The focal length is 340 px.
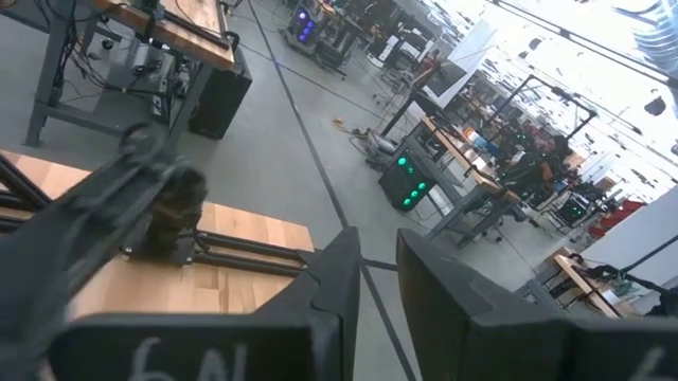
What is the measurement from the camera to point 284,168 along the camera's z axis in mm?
3163

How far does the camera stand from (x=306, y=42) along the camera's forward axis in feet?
18.807

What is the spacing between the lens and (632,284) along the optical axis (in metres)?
2.735

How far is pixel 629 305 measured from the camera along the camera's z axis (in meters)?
2.789

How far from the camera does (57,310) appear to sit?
163mm

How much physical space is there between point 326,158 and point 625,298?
2997 millimetres

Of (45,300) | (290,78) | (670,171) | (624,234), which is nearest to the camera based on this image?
(45,300)

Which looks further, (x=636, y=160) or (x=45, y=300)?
(x=636, y=160)

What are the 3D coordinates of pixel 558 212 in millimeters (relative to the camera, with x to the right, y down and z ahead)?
(2698, 286, 4181)

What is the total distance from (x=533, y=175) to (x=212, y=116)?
3205 millimetres

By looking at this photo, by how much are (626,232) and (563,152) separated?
111.4 centimetres

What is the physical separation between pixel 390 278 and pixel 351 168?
1.582 m

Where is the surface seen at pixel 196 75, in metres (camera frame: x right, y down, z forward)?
(-0.754, -0.600, 1.805)

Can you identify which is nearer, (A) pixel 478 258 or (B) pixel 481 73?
(A) pixel 478 258

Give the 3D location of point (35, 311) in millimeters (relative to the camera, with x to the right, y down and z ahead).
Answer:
(-138, 56, 155)

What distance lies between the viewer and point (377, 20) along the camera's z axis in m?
5.590

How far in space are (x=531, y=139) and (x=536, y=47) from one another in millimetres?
1562

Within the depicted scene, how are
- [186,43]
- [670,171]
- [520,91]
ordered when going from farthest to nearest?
[520,91] > [670,171] > [186,43]

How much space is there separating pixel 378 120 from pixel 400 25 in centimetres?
159.2

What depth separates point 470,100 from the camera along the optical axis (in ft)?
14.858

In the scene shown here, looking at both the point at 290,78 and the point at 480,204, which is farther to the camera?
the point at 290,78

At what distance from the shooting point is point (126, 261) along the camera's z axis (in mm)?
618

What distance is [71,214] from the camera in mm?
189
